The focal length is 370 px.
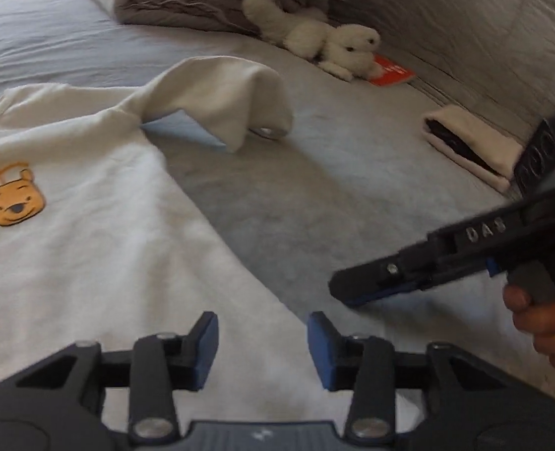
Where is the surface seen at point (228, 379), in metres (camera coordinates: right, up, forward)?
(-0.024, -0.077, 0.173)

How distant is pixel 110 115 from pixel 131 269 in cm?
17.0

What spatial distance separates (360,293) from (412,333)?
2.13 inches

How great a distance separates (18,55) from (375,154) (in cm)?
55.3

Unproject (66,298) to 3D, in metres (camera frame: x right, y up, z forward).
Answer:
(-0.115, -0.040, 0.176)

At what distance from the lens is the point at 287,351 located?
197 mm

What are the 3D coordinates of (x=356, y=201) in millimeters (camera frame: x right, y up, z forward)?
(77, 23, 353)

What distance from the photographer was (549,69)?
64.3cm

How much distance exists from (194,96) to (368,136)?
27.5cm

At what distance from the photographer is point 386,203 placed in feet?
1.215

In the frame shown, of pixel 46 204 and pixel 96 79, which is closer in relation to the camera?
pixel 46 204

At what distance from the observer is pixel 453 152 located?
55.5 centimetres

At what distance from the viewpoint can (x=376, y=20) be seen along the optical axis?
0.913m

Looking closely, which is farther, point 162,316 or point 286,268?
point 286,268

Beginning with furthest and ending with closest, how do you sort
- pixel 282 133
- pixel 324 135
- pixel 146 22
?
pixel 146 22 → pixel 324 135 → pixel 282 133

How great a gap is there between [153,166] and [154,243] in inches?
3.41

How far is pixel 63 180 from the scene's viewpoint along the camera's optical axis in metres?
0.247

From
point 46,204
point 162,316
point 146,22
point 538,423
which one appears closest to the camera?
point 538,423

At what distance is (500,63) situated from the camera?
719mm

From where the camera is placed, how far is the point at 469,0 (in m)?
0.736

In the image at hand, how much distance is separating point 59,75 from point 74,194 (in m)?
0.276

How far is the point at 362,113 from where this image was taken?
580 millimetres

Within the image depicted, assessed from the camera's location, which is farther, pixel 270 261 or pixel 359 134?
pixel 359 134
